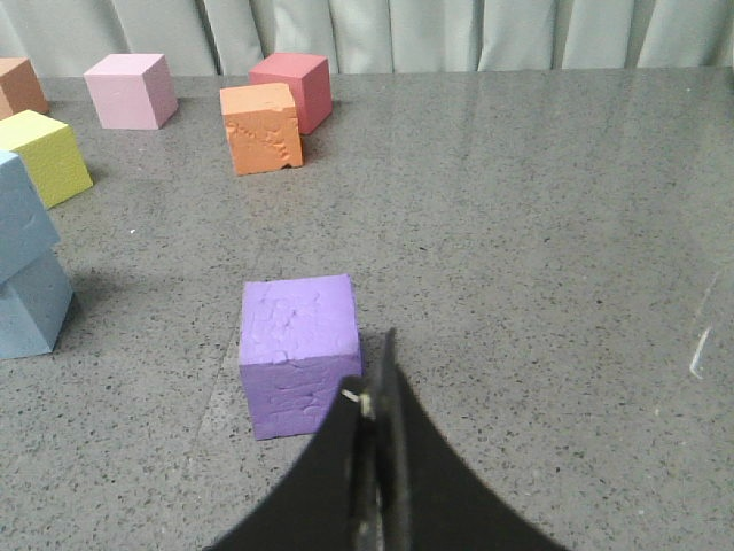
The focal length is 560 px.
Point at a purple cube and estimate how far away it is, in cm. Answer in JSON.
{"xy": [299, 344], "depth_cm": 27.4}
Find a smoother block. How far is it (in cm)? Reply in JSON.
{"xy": [304, 71], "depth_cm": 55.4}
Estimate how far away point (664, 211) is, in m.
0.450
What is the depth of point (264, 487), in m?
0.281
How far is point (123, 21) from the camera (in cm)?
68.3
